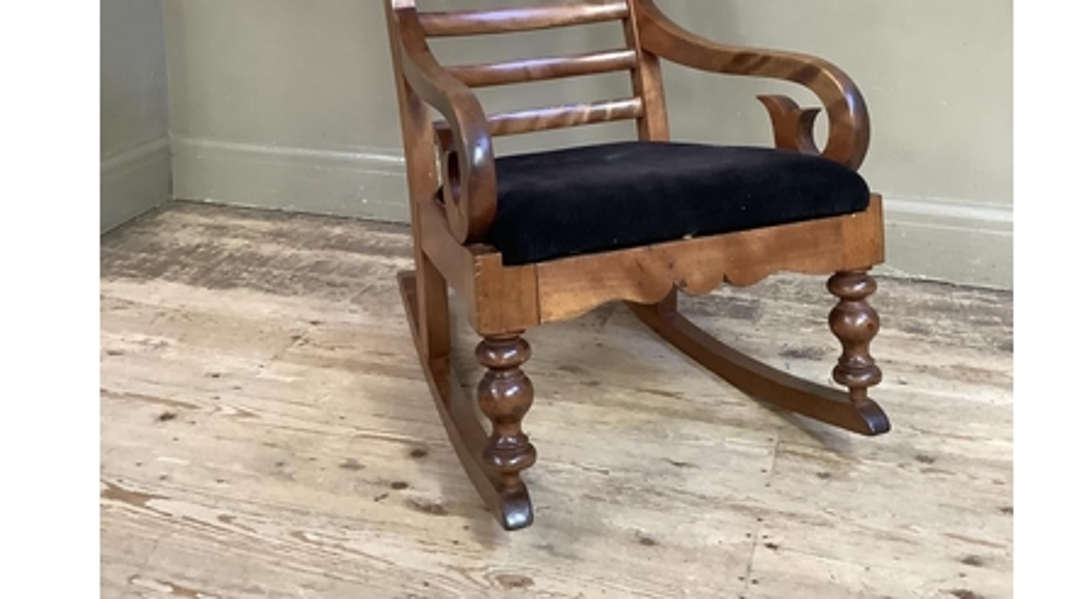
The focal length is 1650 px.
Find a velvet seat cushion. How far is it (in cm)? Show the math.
Location: (656, 196)
Edge pixels: (500, 205), (861, 181)
Apparent span = √((861 − 500)² + (205 − 181)²) = 362 px
Real span ≈ 42.7 cm
Distance from the camera = focal length × real span ÷ apparent span = 1650 × 42.7 ÷ 362 = 194.6 cm
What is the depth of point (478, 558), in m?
1.893
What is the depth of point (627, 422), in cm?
216.6
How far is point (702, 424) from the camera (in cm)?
215.3
